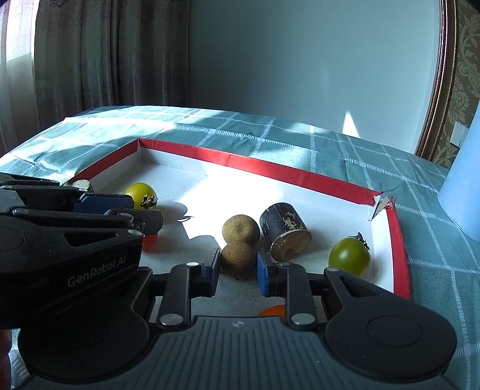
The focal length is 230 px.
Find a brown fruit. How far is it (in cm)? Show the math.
Position in the image: (240, 228)
Edge pixels: (222, 227), (260, 231)
Apparent size = √((260 - 222)² + (231 - 227)²) = 38 px
Actual size ≈ 2.9 cm
Depth = focal length · actual size / apparent size = 230 · 2.9 / 38 = 17.6 cm
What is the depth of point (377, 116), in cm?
75.2
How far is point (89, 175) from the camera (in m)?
0.216
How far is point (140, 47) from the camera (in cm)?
78.2
